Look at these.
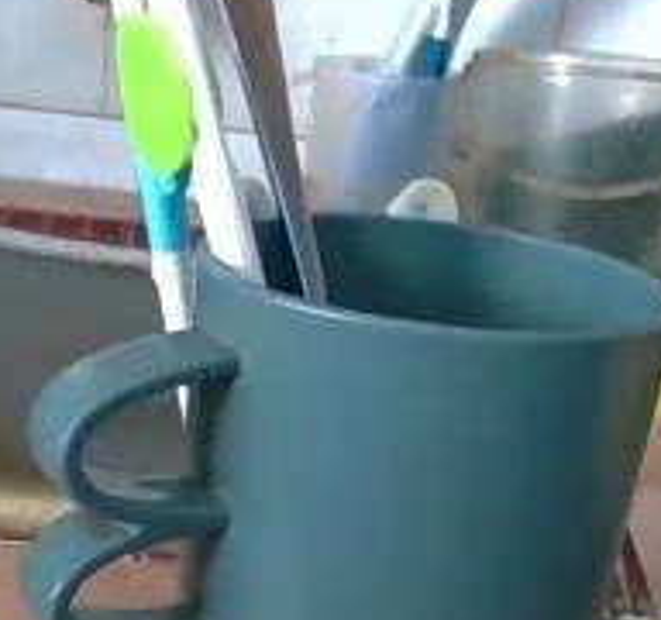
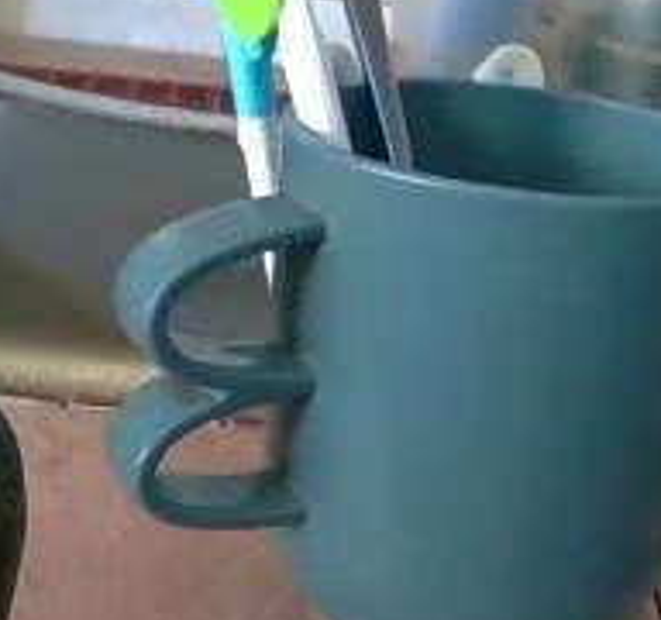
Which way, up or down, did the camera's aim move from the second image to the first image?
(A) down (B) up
(B)
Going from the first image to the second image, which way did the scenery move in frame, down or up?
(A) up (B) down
(A)
